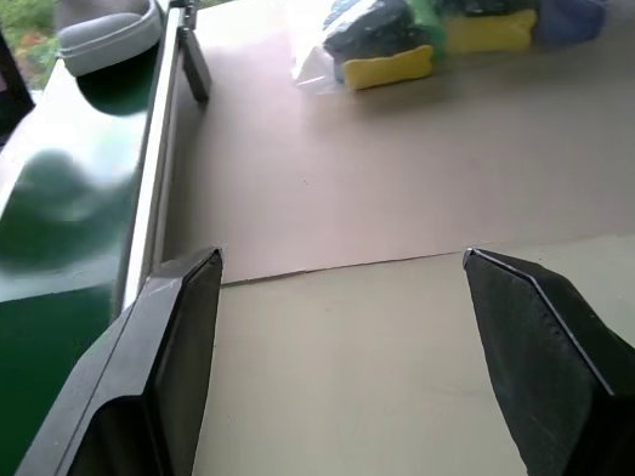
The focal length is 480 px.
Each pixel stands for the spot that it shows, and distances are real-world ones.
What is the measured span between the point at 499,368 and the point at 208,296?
2.18 inches

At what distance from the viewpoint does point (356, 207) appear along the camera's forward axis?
0.313m

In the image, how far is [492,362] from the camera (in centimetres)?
9.2

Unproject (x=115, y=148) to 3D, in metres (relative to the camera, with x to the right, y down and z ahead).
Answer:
(-0.119, -0.053, 0.279)

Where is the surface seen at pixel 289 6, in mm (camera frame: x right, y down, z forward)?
(-30, -244, 502)

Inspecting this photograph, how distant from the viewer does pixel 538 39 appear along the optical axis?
0.381m

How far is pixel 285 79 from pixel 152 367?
39.9 centimetres

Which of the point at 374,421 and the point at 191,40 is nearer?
the point at 374,421

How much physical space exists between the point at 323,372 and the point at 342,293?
1.92 inches

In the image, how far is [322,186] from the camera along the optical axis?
331 mm

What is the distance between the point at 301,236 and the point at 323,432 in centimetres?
12.4

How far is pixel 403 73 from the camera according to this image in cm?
38.2

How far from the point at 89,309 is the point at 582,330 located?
0.192 m

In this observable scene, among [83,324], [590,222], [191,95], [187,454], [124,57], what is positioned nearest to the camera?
[187,454]

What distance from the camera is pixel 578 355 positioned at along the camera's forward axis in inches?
2.55

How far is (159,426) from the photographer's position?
0.203 feet

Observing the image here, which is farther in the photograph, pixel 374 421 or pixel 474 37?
pixel 474 37

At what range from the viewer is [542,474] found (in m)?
0.071

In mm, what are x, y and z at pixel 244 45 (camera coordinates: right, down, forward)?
(-74, -194, 481)

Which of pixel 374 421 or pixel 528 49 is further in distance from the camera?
pixel 528 49

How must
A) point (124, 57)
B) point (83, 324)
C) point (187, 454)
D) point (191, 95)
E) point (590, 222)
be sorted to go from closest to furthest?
point (187, 454)
point (83, 324)
point (590, 222)
point (124, 57)
point (191, 95)

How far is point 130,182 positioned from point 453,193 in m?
0.193

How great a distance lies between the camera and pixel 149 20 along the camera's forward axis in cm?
34.9
